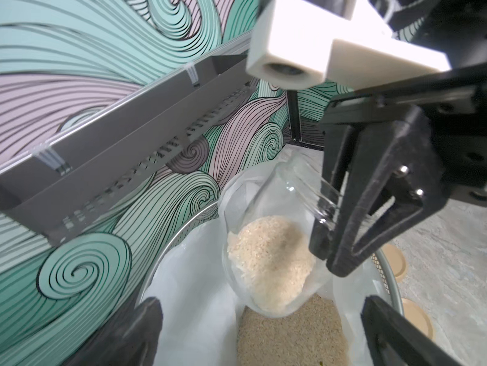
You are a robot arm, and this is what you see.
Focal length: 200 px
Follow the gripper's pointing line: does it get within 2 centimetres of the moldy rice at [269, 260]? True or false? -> false
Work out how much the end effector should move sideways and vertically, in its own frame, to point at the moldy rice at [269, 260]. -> 0.7 centimetres right, then 4.2 centimetres down
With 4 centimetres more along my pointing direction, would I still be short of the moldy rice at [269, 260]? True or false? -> true
